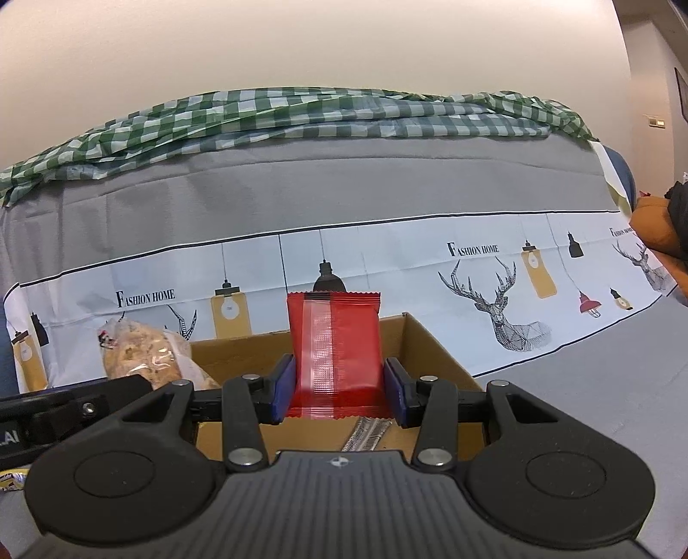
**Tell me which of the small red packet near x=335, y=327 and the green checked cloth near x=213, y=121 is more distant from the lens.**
green checked cloth

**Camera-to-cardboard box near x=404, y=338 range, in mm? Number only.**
371

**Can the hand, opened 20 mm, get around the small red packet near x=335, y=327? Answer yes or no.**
No

